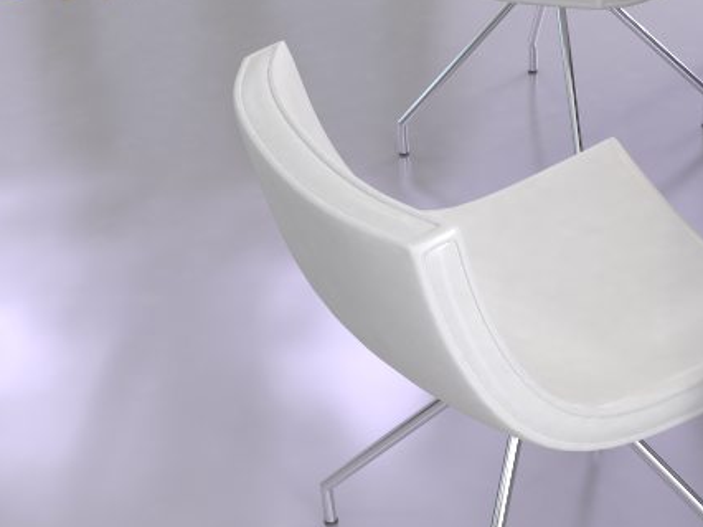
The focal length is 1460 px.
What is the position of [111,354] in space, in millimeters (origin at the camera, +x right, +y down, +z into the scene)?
(-436, 165, 2669)

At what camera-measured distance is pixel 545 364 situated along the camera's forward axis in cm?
178

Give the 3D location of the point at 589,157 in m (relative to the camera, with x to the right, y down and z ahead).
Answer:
(0.34, -0.15, 2.09)

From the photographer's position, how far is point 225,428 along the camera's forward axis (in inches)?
97.0

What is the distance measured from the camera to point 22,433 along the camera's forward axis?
8.21ft

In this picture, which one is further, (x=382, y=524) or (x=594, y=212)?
(x=382, y=524)

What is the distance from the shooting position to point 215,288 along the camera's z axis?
9.24 feet

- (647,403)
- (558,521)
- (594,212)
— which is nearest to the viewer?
(647,403)

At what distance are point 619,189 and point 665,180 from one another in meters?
0.99

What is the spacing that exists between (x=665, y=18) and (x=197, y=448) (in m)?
1.83

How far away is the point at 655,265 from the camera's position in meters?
1.94

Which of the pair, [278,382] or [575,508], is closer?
[575,508]

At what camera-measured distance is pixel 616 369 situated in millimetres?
1759

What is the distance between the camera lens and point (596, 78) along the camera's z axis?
3.40 meters

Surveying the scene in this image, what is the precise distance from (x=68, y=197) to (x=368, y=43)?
3.00ft

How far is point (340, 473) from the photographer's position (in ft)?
7.13

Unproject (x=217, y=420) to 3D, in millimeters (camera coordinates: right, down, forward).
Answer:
(-228, 267, 2485)

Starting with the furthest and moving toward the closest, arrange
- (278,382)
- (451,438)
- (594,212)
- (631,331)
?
(278,382)
(451,438)
(594,212)
(631,331)

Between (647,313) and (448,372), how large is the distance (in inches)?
16.3

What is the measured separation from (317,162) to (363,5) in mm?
2352

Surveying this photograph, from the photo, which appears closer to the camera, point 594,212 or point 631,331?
point 631,331

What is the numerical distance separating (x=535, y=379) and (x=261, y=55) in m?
0.52

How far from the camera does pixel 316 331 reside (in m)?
2.67
